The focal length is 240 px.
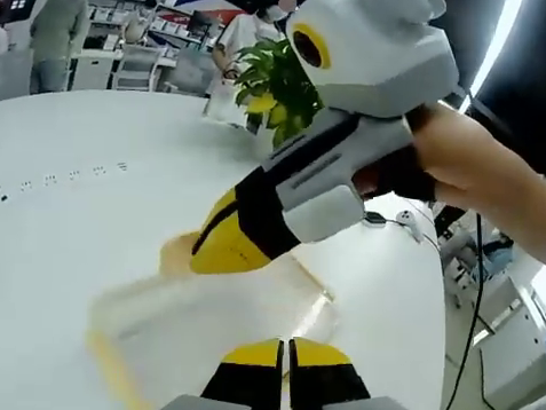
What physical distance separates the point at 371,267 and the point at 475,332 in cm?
291.5

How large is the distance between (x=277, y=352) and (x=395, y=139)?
103 millimetres

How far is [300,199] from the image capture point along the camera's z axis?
100mm

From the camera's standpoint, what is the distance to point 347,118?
0.13 metres

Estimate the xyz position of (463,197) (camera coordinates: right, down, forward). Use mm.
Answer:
(116, -8, 115)

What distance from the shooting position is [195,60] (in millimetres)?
2229

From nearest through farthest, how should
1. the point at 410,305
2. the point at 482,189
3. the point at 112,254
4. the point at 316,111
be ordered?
the point at 482,189, the point at 112,254, the point at 410,305, the point at 316,111

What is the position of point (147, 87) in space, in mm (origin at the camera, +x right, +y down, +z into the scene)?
(-1456, -1383, 2292)

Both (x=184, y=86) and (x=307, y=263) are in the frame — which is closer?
(x=307, y=263)

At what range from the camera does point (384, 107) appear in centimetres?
8.9

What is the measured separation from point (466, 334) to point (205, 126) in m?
2.95

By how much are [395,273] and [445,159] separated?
419 millimetres

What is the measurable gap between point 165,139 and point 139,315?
1.371 ft

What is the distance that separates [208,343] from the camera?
0.606 feet

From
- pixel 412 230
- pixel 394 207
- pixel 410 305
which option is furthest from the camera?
pixel 394 207

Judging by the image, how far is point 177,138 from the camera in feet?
1.72

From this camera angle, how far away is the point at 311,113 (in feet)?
1.62

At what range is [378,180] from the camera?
0.10m

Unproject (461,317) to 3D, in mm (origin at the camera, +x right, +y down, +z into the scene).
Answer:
(2174, 1246, 1920)

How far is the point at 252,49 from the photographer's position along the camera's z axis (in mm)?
455

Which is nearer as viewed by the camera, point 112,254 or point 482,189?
point 482,189

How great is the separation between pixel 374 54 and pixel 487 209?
0.11m

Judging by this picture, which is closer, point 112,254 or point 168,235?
point 112,254
